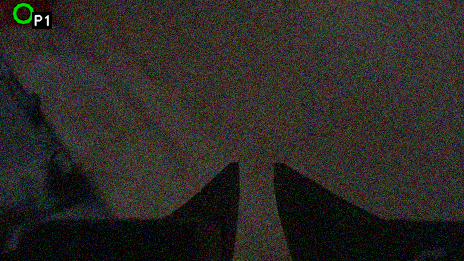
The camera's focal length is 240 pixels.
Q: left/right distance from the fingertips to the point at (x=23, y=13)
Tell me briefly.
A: About 0.323 meters to the left, I think.
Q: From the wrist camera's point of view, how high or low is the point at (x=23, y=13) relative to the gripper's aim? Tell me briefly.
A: 0.099 meters up relative to the gripper axis.
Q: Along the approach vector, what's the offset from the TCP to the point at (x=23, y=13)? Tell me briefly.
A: Approx. 0.293 meters.
